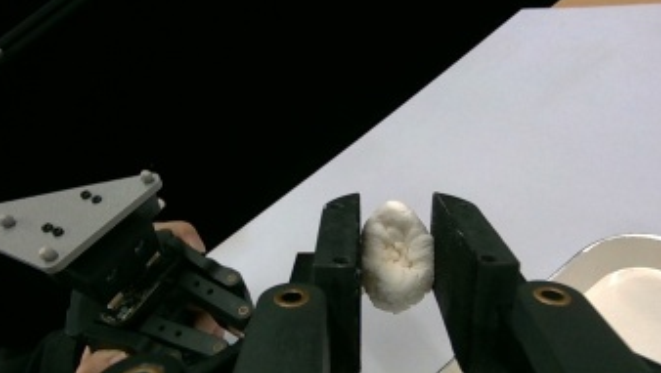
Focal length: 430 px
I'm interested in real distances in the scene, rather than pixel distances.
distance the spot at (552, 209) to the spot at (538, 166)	48 millimetres
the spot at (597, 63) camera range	348 millimetres
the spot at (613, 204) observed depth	236 millimetres
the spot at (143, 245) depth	219 millimetres
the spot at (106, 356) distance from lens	225 millimetres
